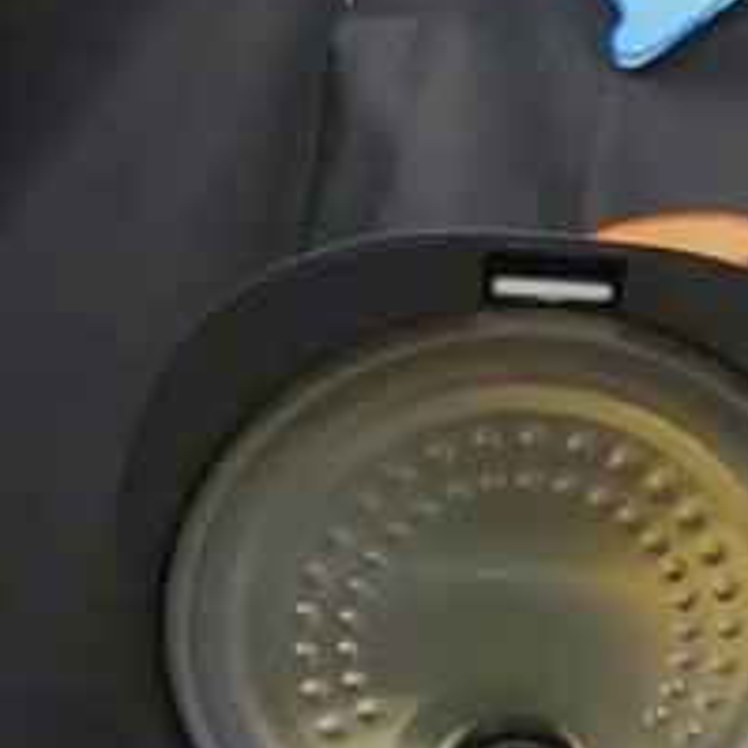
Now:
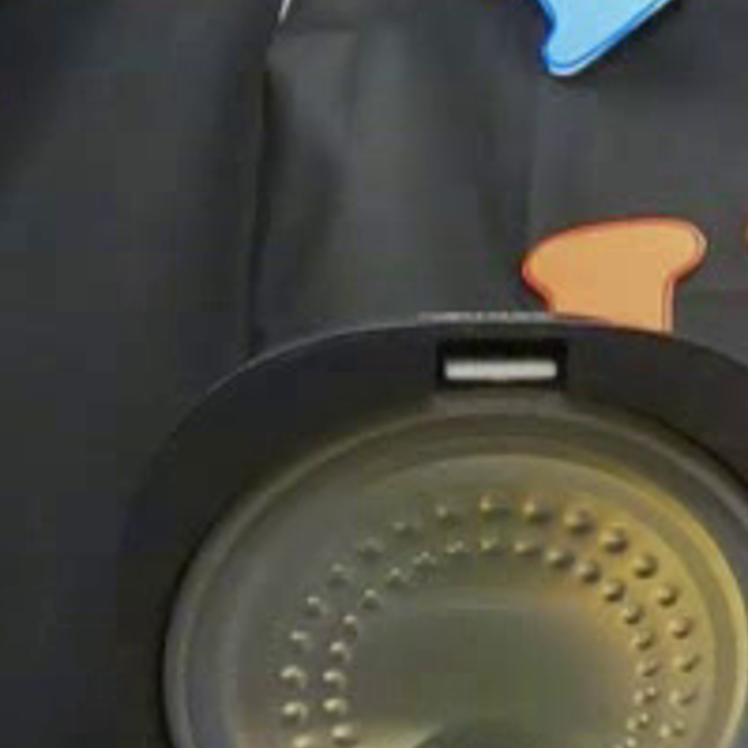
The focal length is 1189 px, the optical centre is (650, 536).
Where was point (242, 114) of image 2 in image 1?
[302, 91]
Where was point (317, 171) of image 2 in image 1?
[376, 152]
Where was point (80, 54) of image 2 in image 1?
[145, 21]
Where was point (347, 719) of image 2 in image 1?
[360, 666]
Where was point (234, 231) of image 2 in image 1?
[288, 208]
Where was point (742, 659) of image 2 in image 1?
out of view
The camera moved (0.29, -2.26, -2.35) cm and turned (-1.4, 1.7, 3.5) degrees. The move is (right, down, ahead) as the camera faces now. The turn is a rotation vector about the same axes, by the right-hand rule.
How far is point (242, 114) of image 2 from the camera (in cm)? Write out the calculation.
Match in image 1: (302, 91)
Lens distortion: too large to triangulate
Depth by eye ≈ 105.7 cm
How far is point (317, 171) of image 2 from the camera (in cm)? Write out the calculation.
Match in image 1: (376, 152)
Lens distortion: too large to triangulate
Depth by eye ≈ 103.9 cm
